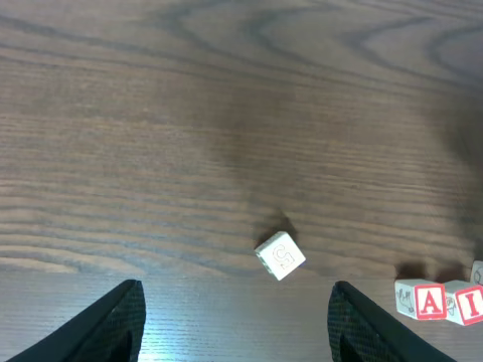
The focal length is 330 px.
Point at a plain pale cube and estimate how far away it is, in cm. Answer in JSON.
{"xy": [279, 254], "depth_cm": 28.1}
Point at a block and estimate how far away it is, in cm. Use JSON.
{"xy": [420, 295], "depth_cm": 29.0}
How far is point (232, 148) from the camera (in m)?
0.322
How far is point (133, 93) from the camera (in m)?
0.319
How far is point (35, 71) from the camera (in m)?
0.312
